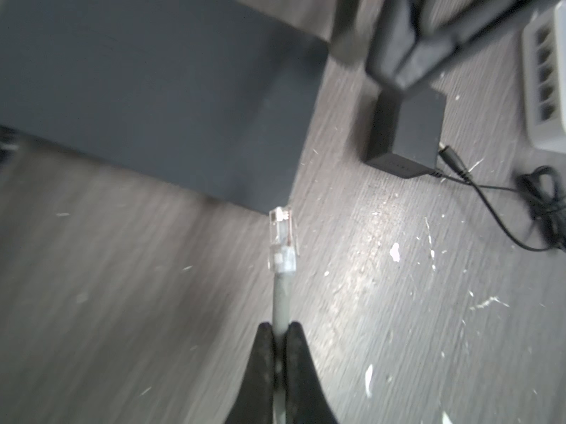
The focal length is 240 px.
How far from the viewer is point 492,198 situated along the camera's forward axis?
182 mm

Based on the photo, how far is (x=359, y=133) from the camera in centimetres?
16.4

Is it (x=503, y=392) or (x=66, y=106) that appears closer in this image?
(x=66, y=106)

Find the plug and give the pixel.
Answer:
(282, 239)

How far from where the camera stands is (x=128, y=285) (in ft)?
0.42

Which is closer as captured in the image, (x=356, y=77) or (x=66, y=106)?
(x=66, y=106)

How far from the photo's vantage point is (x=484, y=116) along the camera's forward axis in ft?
0.61

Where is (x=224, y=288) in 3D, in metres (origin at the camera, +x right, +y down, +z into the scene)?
(-0.034, 0.041, 0.138)

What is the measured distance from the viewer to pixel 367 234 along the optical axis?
159 mm

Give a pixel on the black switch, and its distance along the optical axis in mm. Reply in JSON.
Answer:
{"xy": [150, 102], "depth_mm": 114}

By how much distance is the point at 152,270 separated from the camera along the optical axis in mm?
131

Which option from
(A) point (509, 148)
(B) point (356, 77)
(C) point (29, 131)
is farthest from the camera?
(A) point (509, 148)

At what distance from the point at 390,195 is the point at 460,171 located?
0.157ft

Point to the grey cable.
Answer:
(281, 297)

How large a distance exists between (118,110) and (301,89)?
94 millimetres

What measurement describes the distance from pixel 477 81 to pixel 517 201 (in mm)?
93

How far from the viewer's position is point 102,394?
12.2cm

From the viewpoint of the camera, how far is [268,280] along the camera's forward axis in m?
0.14

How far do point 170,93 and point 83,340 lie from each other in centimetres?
12.7

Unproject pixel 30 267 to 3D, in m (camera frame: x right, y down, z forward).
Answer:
(-0.130, 0.027, 0.120)
